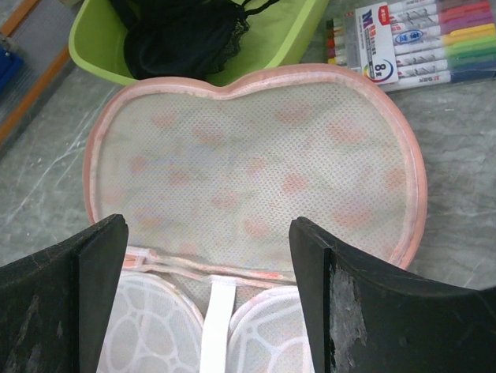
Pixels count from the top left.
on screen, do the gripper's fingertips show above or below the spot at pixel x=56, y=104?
Below

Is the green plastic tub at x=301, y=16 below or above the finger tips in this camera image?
Above

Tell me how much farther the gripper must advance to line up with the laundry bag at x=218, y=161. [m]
0.14 metres

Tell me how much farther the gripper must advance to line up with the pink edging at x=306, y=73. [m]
0.15 metres

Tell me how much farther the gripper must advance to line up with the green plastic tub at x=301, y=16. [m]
0.21 metres

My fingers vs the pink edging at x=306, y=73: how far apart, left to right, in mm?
Right by 71 millimetres

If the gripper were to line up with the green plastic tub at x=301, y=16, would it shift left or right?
Right

